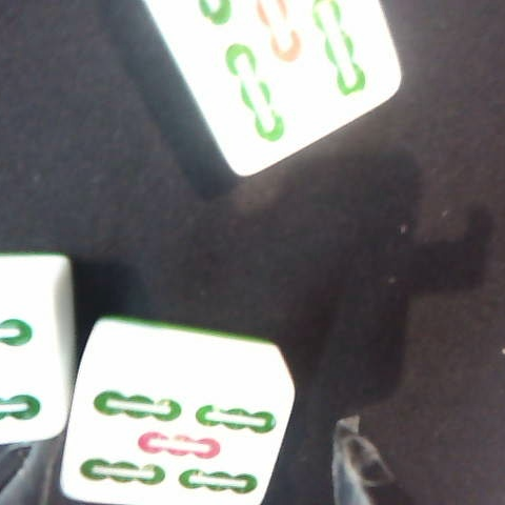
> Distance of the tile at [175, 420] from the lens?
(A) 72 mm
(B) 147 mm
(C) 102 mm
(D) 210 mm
C
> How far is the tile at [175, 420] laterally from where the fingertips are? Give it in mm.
4 mm to the left
